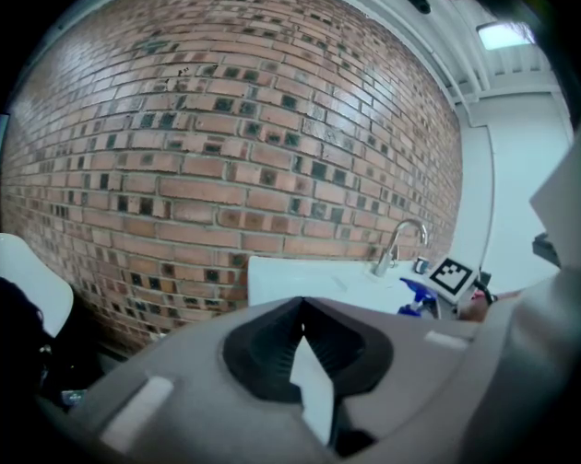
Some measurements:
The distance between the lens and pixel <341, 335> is 6 centimeters.
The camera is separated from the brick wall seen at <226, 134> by 30 centimeters.
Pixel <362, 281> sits 45 centimeters from the camera.
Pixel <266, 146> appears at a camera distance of 34 centimeters.
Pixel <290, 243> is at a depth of 42 centimeters.
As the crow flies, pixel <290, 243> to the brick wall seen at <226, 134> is 36 centimeters.
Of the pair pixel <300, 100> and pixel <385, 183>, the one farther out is pixel <385, 183>.
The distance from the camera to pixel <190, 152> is 29 centimeters.
